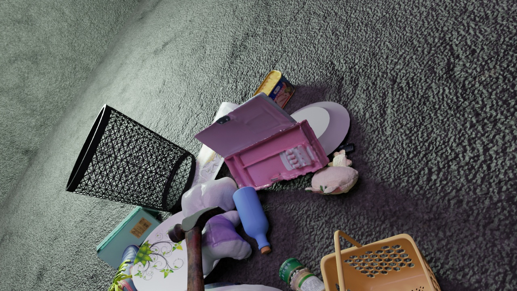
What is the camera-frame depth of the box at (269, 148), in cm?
69.8
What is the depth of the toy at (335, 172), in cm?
63.6
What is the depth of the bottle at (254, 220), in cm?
70.7
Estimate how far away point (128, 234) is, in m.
0.933
